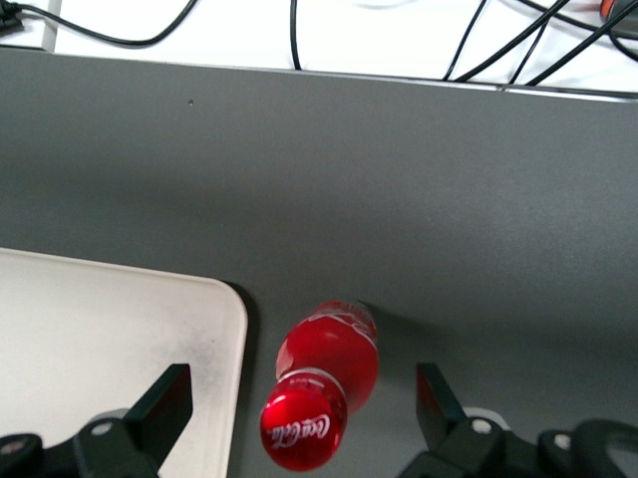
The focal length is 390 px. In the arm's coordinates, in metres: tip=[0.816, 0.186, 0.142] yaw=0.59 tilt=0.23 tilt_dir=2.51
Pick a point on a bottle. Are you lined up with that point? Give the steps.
Bottle: at (299, 396)
Spot straight below the gripper: (299, 371)
Offset right in the picture: about 0.006 m
Offset up in the picture: about 0.001 m
Picture right, in the arm's axes = (cos(yaw), sin(yaw)) = (cos(0.59), sin(0.59)) = (0.831, 0.556)
Picture up, in the arm's axes = (-sin(yaw), cos(yaw)) = (-0.556, 0.831)
Move = offset right * picture right + offset up * picture up = 0.006 * (0.831, 0.556) + 0.001 * (-0.556, 0.831) = (0.004, 0.004) m
Target = tip + move = (0.816, 0.186) + (0.004, 0.004) = (0.820, 0.190) m
Distance to move = sqrt(0.004^2 + 0.004^2) = 0.006 m
Lined up (within 0.02 m)? 0.006 < 0.02, so yes
